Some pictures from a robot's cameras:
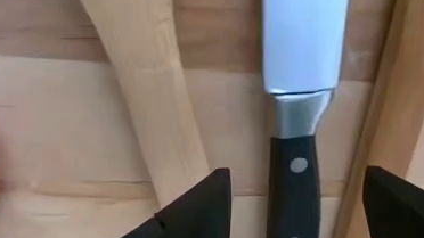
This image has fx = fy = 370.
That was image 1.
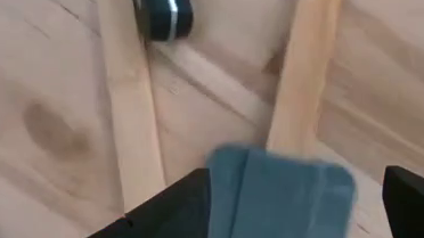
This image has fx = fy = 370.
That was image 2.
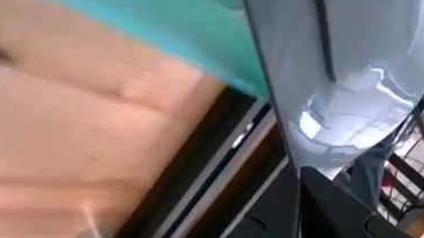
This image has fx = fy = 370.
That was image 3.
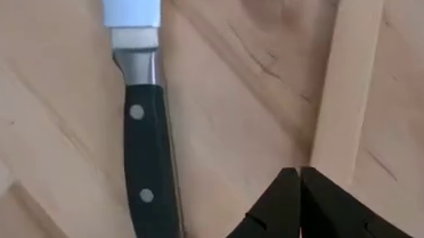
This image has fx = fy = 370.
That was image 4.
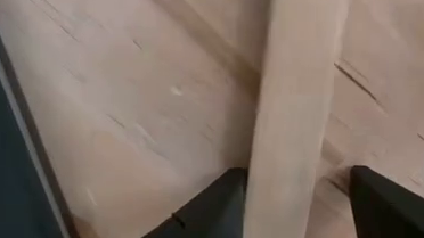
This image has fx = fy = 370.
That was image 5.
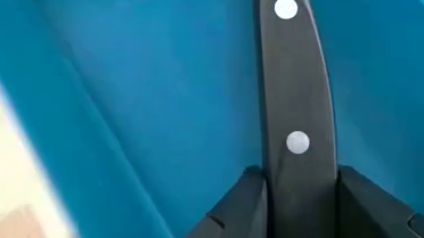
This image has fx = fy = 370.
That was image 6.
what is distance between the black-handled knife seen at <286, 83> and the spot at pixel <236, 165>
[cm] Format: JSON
{"value_cm": 8}

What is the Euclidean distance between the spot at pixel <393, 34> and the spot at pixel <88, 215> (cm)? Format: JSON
{"value_cm": 16}

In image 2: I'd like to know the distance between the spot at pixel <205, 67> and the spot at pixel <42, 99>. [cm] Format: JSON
{"value_cm": 7}

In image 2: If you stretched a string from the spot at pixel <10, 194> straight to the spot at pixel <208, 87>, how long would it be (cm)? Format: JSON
{"value_cm": 10}

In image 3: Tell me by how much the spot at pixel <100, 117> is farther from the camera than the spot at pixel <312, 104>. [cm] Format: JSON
{"value_cm": 6}

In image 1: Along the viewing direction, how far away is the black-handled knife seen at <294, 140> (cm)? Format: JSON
{"value_cm": 13}

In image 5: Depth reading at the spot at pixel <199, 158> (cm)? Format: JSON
{"value_cm": 11}

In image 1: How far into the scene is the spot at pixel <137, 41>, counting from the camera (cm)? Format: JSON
{"value_cm": 12}

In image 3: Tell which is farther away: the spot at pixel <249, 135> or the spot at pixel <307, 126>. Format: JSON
{"value": "spot at pixel <249, 135>"}

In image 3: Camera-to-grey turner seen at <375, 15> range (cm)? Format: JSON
{"value_cm": 9}

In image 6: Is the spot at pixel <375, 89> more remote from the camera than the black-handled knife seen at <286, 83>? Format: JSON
{"value": true}

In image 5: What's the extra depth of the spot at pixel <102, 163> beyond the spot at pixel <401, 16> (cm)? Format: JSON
{"value_cm": 3}

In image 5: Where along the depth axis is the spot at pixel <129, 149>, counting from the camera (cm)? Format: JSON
{"value_cm": 11}

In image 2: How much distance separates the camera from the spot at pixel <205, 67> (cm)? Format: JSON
{"value_cm": 16}

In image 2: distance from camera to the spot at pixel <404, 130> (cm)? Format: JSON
{"value_cm": 14}

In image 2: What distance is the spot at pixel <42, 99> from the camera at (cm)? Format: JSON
{"value_cm": 17}

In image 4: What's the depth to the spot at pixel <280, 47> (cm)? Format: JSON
{"value_cm": 15}

